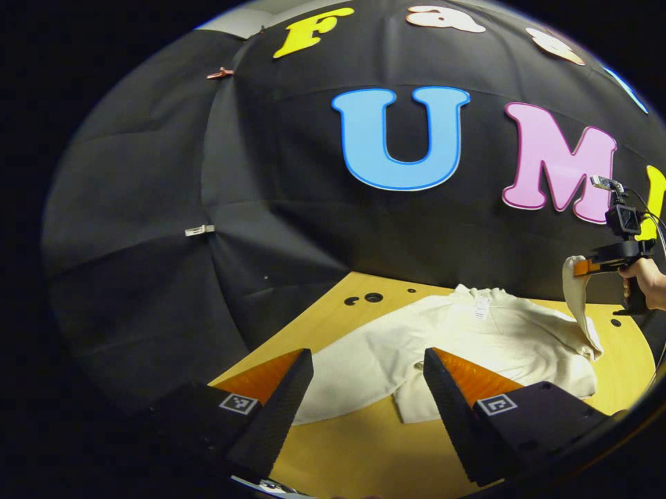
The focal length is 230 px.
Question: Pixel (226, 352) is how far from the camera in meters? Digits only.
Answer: 0.672

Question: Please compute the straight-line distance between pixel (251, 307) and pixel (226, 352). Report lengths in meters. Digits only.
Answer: 0.228

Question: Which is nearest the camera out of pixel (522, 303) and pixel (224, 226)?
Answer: pixel (522, 303)

